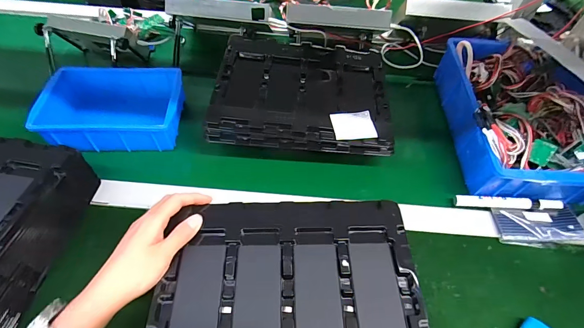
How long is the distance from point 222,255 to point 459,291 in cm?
29.6

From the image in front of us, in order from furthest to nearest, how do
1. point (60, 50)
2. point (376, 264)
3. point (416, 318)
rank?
1. point (60, 50)
2. point (376, 264)
3. point (416, 318)

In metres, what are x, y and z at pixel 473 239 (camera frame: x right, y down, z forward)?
(0.250, 0.105, 0.439)

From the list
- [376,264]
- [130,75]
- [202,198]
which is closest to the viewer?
[376,264]

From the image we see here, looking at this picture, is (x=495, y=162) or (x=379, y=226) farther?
(x=495, y=162)

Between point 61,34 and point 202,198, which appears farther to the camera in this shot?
point 61,34

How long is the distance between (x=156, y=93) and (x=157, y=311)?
0.370 metres

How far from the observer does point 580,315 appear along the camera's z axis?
15.06 inches

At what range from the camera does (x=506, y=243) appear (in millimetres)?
432

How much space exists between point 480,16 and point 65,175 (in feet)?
2.298

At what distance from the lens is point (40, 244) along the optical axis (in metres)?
0.377

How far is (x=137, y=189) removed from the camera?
50.7 cm

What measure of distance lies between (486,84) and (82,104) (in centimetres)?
67.6

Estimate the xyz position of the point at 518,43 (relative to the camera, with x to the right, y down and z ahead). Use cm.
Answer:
(38.2, -20.3, 53.9)

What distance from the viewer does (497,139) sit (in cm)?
42.2

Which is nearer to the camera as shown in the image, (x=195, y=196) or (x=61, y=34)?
(x=195, y=196)

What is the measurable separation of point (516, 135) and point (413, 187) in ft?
0.583

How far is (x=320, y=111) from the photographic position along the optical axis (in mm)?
482

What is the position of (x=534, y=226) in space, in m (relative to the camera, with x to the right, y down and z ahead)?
(0.335, 0.086, 0.441)

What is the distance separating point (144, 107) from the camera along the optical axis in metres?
0.562

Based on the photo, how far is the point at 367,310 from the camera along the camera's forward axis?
32.3 centimetres

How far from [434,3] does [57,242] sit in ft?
2.269

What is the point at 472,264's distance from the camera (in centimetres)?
41.9
